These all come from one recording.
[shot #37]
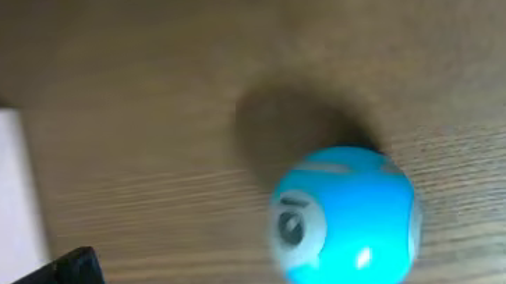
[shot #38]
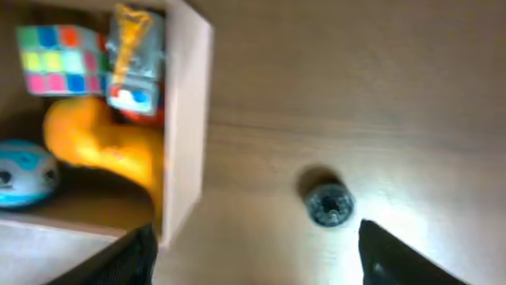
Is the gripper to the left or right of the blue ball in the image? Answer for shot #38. right
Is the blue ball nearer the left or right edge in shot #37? right
